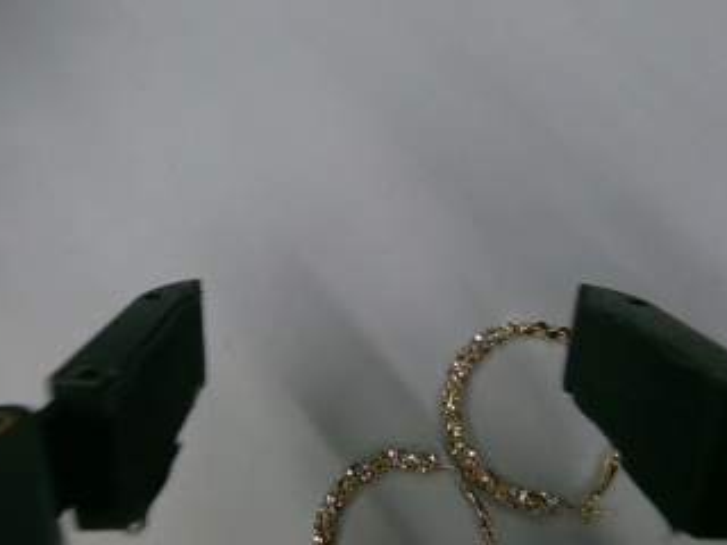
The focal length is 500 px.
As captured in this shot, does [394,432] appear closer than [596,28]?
Yes

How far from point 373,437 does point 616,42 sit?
13.1 centimetres

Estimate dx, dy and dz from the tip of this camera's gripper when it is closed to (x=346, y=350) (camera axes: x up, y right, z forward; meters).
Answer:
(-0.014, -0.007, 0.018)

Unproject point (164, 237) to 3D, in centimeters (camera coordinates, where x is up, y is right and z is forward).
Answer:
(1.1, -6.0, 14.5)

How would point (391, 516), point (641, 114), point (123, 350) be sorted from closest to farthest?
point (123, 350) < point (391, 516) < point (641, 114)

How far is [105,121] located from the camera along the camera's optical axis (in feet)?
0.523

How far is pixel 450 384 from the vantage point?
0.125m

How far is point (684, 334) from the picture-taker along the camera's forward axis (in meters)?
0.076

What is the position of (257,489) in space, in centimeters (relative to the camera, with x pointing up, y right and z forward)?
(-5.5, -2.7, 12.3)

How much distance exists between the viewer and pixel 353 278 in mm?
135

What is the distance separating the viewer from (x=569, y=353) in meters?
0.096

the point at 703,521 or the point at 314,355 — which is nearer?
the point at 703,521

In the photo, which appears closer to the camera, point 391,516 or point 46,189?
point 391,516

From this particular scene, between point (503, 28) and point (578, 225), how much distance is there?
6.6 cm

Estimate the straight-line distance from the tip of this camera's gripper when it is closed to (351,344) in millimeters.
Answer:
23

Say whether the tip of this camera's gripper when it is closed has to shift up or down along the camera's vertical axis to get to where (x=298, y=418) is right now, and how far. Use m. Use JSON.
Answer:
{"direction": "down", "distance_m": 0.031}

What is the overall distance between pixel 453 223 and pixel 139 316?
0.087 metres

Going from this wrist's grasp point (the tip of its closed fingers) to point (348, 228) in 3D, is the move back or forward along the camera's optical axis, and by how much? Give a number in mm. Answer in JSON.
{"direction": "forward", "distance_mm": 27}

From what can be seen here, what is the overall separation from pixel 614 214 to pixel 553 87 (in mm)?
41

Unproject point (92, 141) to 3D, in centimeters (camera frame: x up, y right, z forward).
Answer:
(4.3, -9.0, 15.8)

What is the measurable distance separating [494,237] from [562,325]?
28mm

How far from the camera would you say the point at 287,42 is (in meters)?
0.159

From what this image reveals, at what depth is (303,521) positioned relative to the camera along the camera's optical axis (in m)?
0.120

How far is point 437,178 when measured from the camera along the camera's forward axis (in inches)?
5.54

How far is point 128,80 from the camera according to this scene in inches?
6.42

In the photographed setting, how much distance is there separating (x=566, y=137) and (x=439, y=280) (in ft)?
0.177

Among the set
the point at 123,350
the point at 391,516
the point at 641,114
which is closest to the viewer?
the point at 123,350
